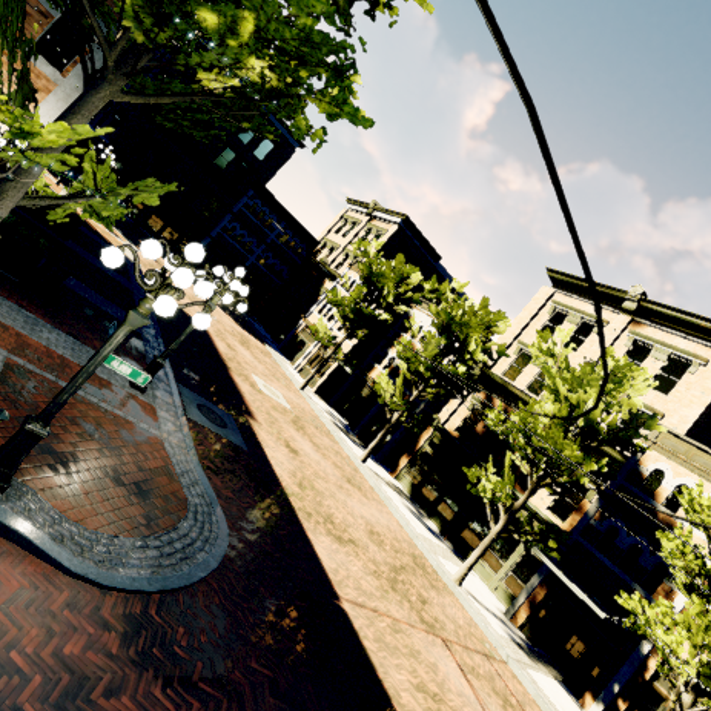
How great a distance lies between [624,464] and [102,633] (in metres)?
19.3

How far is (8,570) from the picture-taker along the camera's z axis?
546 cm

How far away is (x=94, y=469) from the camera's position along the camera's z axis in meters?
7.92

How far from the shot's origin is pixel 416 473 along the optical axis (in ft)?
88.8

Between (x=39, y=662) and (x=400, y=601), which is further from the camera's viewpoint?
(x=400, y=601)

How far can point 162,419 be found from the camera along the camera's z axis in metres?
11.3

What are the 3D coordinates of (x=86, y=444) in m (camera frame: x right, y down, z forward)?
(-4.31, 1.42, 8.26)

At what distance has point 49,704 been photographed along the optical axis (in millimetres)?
4641

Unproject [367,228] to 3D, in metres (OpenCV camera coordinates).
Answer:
(1.21, -11.43, 43.35)

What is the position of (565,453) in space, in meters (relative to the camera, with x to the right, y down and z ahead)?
(7.22, 3.33, 16.57)

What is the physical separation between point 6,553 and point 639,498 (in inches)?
776

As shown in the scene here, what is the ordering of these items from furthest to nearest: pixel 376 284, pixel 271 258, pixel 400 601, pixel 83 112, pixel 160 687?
1. pixel 271 258
2. pixel 376 284
3. pixel 400 601
4. pixel 83 112
5. pixel 160 687

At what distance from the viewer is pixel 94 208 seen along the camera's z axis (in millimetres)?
7669

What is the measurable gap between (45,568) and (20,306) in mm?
7274

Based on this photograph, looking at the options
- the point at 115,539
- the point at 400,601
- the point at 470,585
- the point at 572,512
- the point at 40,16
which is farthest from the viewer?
the point at 572,512

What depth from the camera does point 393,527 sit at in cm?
1899

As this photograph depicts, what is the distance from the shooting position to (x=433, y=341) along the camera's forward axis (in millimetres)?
23476

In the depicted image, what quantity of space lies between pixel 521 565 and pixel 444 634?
892cm

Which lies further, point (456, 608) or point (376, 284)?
point (376, 284)

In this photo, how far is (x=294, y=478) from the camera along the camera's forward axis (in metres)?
15.2

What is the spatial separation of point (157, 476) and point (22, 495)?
9.79 feet

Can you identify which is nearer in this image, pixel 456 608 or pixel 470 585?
pixel 456 608

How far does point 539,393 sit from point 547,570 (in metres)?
8.65
